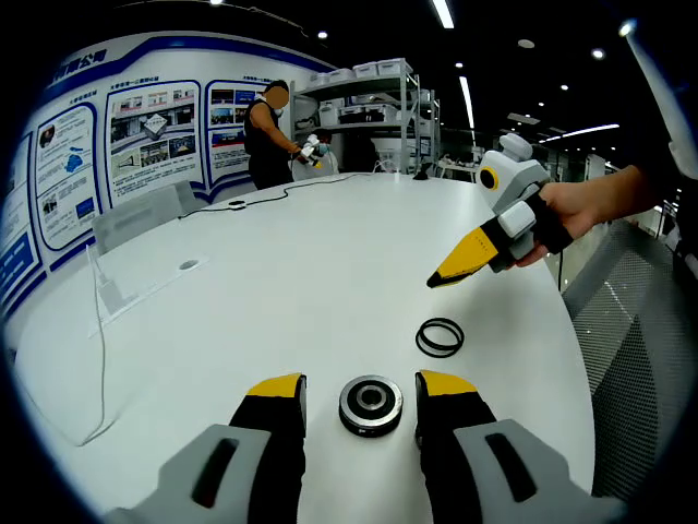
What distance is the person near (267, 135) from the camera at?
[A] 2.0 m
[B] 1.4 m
B
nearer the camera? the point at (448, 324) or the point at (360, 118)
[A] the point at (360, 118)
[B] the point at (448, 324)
B
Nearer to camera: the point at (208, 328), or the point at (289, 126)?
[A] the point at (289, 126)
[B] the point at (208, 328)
B
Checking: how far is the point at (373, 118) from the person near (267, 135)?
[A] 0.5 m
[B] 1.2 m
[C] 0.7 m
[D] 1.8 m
B
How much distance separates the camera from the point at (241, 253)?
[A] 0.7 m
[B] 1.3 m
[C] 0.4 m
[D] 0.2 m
C
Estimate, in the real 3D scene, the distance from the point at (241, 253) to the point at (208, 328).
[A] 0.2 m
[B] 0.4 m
A
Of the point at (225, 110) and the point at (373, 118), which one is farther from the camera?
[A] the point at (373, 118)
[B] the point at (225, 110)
A
